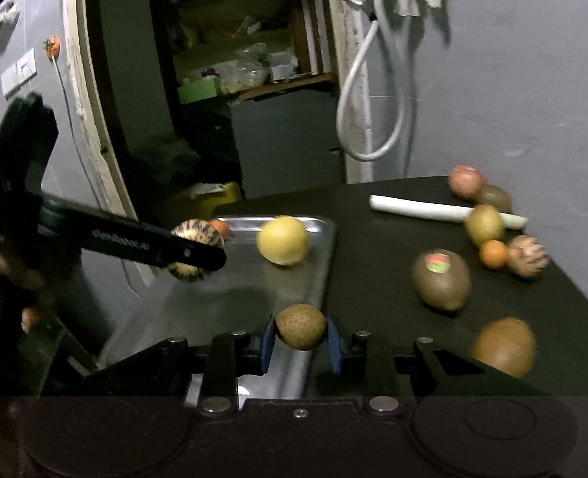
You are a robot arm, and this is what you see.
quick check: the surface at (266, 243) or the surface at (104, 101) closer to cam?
The surface at (266, 243).

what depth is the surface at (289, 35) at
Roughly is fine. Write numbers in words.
One hundred fifty-nine centimetres.

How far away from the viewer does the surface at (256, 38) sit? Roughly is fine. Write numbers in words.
One hundred fifty-seven centimetres.

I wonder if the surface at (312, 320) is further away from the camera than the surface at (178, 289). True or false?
False.

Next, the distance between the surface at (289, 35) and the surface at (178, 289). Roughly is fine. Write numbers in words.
One hundred ninety-two centimetres.

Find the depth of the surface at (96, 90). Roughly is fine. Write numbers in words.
Sixty centimetres.

